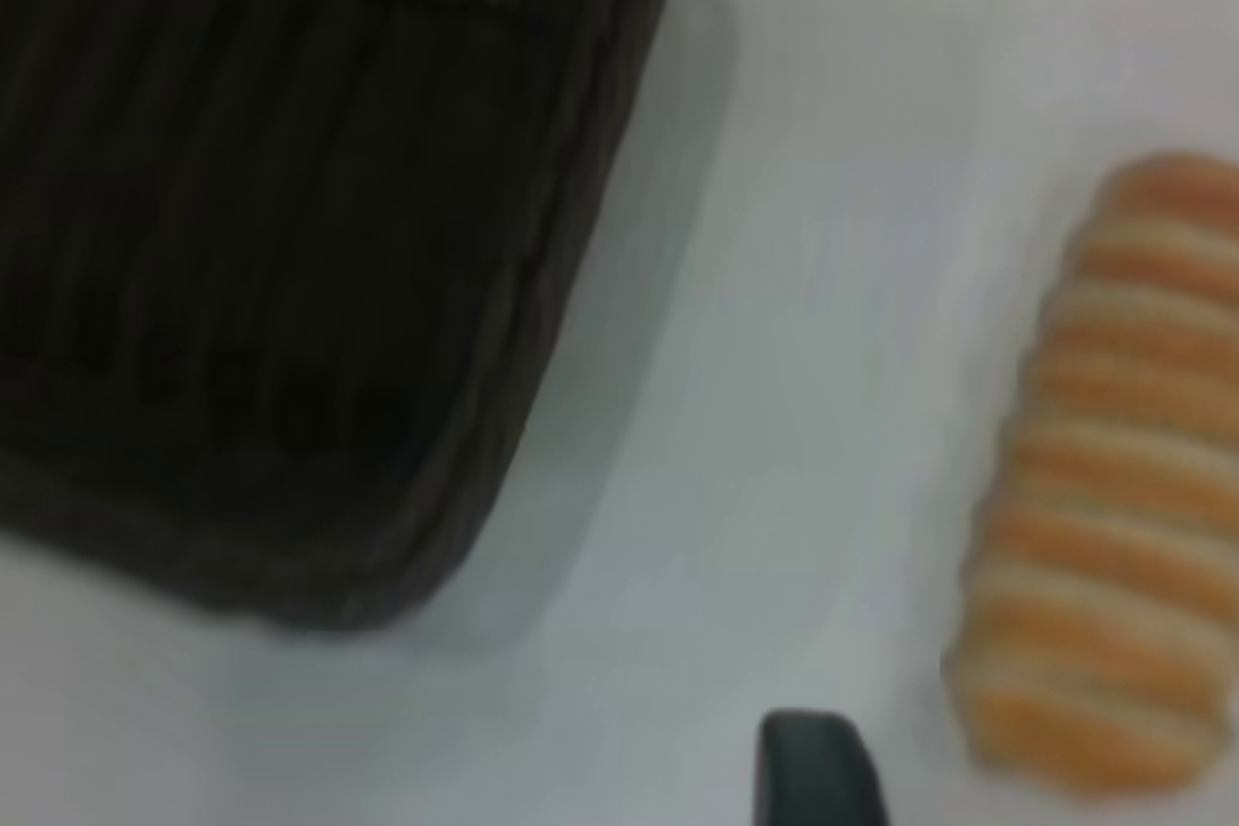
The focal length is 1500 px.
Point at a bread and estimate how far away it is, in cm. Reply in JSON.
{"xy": [1119, 579], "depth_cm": 32.6}
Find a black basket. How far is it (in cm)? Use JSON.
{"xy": [184, 159], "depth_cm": 43.7}
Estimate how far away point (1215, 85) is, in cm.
39.2
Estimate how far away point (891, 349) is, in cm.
39.0
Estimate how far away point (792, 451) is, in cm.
38.8
